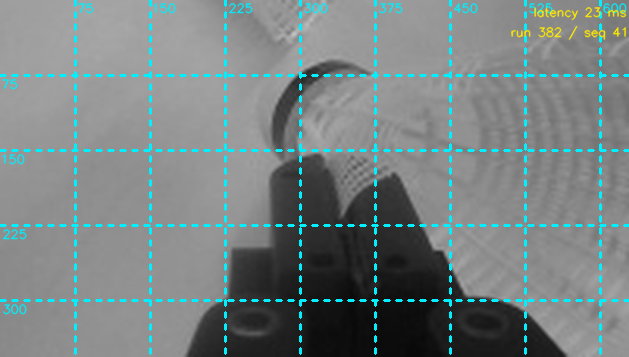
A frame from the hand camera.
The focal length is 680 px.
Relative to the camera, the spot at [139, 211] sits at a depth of 7.1 in.
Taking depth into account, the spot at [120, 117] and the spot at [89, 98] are 0.4 in apart.
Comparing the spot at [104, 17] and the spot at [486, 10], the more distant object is the spot at [486, 10].
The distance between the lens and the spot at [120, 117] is 7.5 in.
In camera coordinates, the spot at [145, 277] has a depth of 6.8 in.
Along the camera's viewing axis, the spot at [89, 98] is 7.5 in out.
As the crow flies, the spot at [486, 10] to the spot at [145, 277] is 6.6 in.
